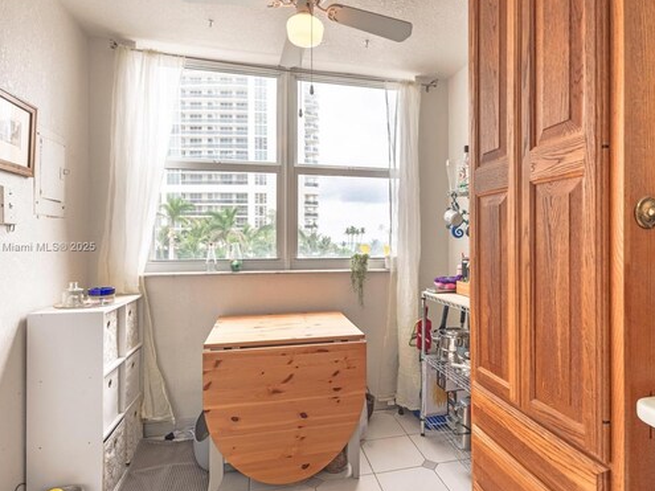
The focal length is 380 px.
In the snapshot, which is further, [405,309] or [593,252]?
[405,309]

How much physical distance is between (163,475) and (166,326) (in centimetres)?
87

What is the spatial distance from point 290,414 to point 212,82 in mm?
2260

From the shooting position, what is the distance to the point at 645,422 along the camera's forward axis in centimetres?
70

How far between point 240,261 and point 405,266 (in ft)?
3.87

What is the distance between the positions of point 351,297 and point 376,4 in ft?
5.98

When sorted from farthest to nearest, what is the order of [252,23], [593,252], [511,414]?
1. [252,23]
2. [511,414]
3. [593,252]

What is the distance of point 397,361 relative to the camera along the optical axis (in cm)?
284

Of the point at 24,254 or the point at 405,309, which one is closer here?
the point at 24,254

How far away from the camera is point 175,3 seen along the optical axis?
208cm

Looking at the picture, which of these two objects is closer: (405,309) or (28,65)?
(28,65)

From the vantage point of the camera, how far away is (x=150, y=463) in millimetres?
2241

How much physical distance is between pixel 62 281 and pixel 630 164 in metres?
2.56

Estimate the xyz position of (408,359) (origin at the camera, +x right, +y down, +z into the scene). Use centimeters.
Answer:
(59, 82, 273)

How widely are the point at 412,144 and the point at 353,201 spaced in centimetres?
60

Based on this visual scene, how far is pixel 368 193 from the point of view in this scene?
117 inches

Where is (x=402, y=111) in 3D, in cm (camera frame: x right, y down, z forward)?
(56, -99, 280)

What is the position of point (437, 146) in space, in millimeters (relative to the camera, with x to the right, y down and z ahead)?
(871, -780, 2967)

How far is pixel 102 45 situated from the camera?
99.1 inches

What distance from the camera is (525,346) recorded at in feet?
3.20

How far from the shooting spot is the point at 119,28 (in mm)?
2360

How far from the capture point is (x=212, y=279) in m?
2.63

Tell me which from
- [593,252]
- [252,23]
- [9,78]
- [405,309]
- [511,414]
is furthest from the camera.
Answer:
[405,309]
